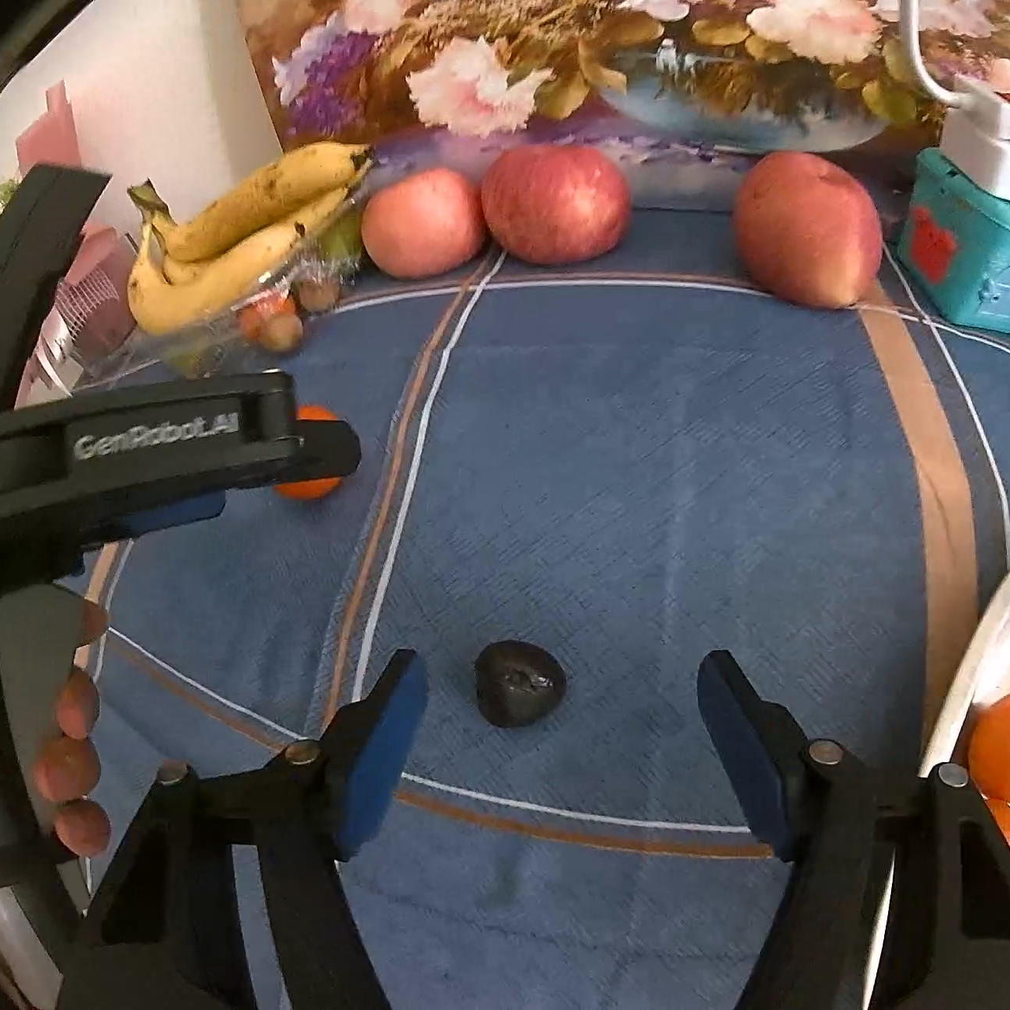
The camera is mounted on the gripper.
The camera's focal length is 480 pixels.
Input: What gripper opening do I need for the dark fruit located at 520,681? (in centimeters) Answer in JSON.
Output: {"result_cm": 2.5}
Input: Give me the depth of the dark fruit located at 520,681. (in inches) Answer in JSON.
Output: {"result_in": 4.8}
